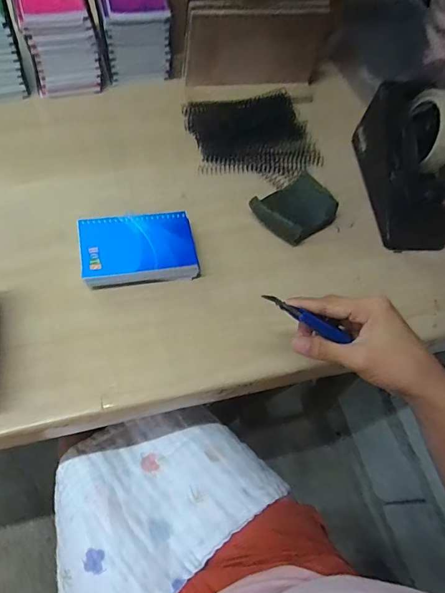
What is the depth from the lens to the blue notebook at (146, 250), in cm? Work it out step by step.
Edge pixels: (79, 254), (195, 245)
True size parallel to the image plane ~ 13.6 cm
Apparent size = sqrt((195 - 79)**2 + (254 - 245)**2) = 116 px
Focal length ~ 420 px
Distance from the camera = focal length * true size / apparent size = 420 * 13.6 / 116 = 49.2 cm
